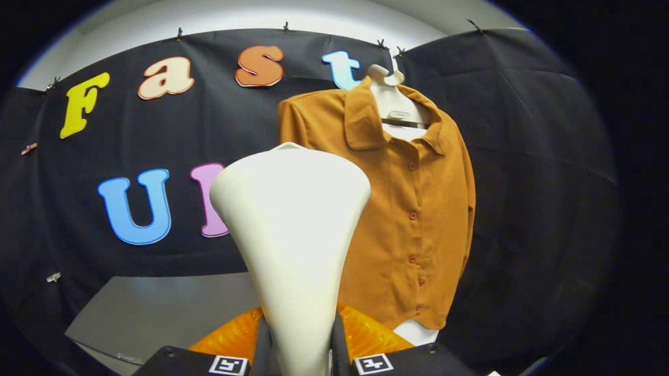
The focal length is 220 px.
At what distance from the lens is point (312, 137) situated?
30.6 cm

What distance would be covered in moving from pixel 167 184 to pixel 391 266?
75.0cm

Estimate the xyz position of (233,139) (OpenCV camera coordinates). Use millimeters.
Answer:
(-359, -213, 726)

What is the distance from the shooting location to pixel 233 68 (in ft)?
2.24

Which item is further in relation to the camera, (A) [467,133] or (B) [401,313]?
(A) [467,133]

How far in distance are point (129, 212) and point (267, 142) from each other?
0.62 meters

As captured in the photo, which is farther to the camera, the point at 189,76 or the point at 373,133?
the point at 189,76

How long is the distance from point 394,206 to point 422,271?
0.541ft

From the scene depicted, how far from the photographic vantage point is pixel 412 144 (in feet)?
1.12

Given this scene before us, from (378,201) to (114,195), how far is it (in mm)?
855

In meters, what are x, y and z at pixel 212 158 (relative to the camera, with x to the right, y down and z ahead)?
(-0.427, -0.133, 0.693)

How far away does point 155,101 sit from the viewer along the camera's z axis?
1.777 ft

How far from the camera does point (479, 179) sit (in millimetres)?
803

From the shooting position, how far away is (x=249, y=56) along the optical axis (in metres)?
0.71

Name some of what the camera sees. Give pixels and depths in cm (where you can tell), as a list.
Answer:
- white garment steamer (295,242): 10.2 cm
- white hanger (394,98)
- black cloth wall (540,180)
- orange-brown button-up shirt (412,215): 36.2 cm

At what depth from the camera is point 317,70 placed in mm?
870

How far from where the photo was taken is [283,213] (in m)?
0.11

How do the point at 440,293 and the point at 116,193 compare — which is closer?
the point at 440,293
